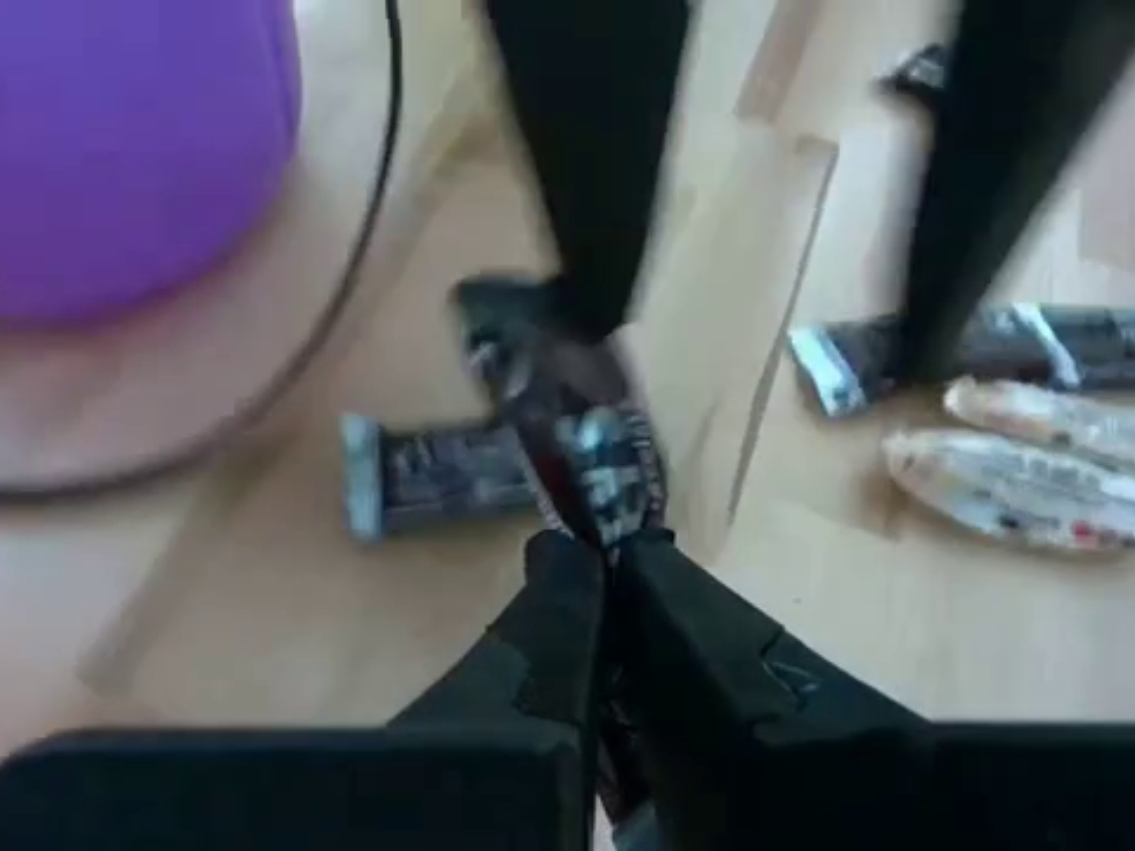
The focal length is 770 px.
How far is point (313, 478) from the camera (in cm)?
20.1
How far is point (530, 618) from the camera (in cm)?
7.8
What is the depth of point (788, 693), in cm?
6.2
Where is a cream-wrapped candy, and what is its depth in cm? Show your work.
Pixel: (1027, 495)
Edges: (1021, 541), (1046, 450)
Span in pixels = √((1046 − 1021)² + (541 − 450)²) = 94 px
Actual span ≈ 2.5 cm
Distance = focal length × actual span ÷ span in pixels = 770 × 2.5 ÷ 94 = 20.5 cm
